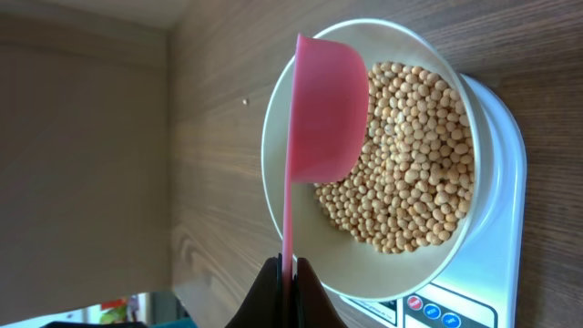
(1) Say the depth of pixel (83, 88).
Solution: That's 74.5 centimetres.
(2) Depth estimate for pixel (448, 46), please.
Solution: 22.4 centimetres.
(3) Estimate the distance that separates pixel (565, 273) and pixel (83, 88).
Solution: About 92.9 centimetres.
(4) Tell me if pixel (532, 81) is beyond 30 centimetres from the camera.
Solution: No
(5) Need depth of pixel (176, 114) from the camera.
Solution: That's 80.0 centimetres.
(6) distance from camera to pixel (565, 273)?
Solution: Pixel (565, 273) sits about 17.5 centimetres away.
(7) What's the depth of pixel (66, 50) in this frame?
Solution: The camera is 71.3 centimetres from pixel (66, 50).
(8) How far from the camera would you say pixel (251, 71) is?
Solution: Estimated at 46.4 centimetres.
